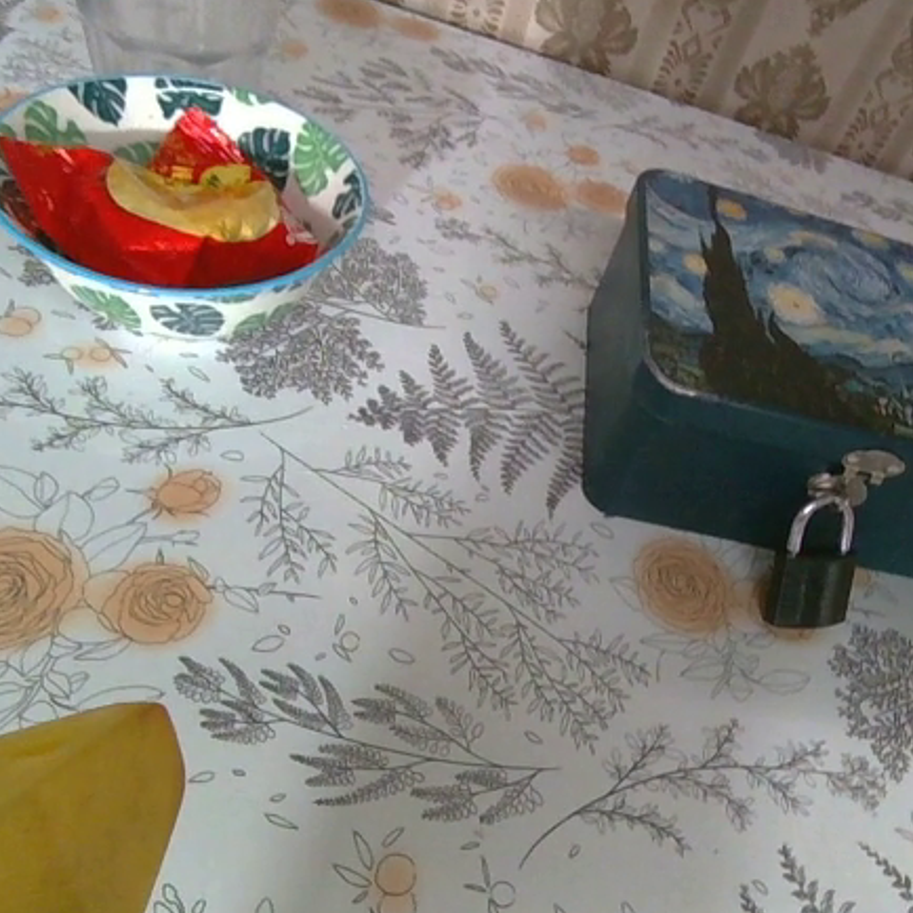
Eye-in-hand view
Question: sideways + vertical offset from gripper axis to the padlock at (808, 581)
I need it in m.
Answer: 0.082 m right and 0.102 m down

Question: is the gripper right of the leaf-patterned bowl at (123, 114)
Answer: yep

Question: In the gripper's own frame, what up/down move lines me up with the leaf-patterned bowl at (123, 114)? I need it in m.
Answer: 0.048 m up

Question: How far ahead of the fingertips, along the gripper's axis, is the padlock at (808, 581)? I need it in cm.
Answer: 17.1 cm

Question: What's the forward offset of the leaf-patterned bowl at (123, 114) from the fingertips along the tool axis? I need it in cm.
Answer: 25.7 cm

